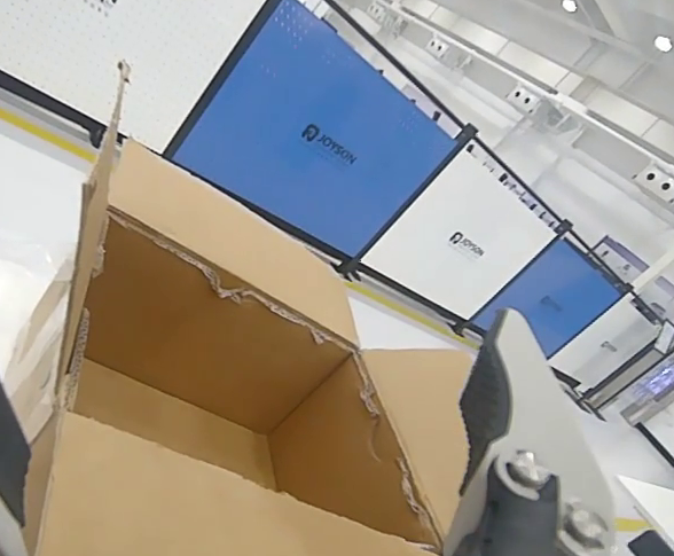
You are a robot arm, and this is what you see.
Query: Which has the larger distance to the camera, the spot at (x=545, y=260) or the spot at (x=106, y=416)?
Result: spot at (x=545, y=260)
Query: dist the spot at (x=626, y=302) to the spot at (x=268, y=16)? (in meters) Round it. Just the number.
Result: 4.3
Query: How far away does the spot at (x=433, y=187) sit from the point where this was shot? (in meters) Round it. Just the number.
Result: 3.4
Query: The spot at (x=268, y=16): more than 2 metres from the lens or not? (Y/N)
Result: Y
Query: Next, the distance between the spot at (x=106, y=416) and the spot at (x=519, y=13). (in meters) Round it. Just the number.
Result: 10.8
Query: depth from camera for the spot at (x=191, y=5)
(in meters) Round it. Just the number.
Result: 2.2
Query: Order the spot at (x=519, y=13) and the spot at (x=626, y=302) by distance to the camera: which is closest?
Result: spot at (x=626, y=302)
